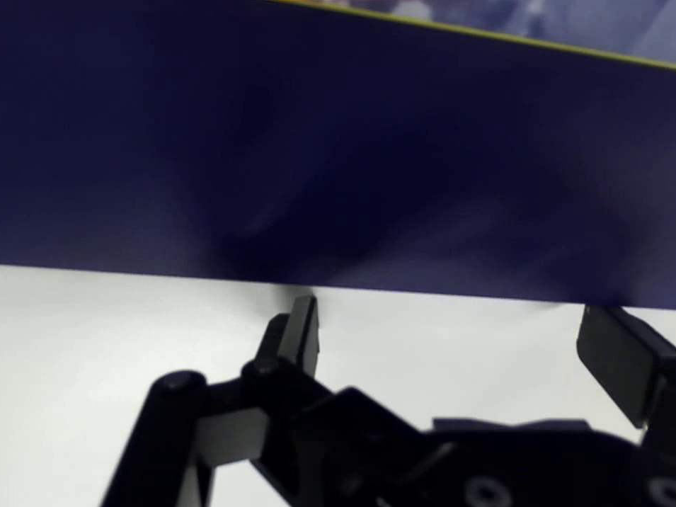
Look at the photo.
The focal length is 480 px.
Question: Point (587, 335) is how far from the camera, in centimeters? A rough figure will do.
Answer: 15

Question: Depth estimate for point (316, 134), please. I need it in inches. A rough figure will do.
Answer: 4

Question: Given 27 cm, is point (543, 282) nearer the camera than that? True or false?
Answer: true

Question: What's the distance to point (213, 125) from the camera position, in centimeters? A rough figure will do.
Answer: 11

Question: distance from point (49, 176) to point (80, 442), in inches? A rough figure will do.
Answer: 5

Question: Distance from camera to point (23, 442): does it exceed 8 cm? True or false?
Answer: true

